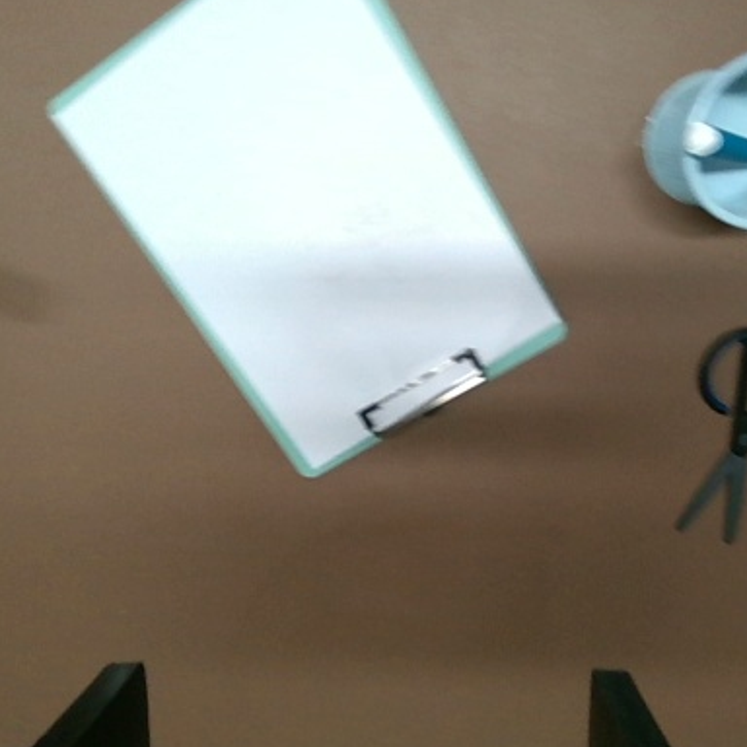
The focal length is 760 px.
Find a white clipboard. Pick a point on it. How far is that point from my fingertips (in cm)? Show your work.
Where the fingertips would meet: at (375, 688), depth ≈ 16.4 cm
White clipboard: at (271, 139), depth ≈ 49.3 cm
Forward = object depth − fingertip depth = 49.3 − 16.4 = 32.9 cm
Right of the fingertips ≈ -9.0 cm
Down from the fingertips ≈ -24.0 cm
Total distance = √(forward² + right² + down²) = √(32.9² + (-9.0)² + (-24.0)²) = 41.7 cm
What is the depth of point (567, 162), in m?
0.491
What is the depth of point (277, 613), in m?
0.612
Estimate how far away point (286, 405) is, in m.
0.552
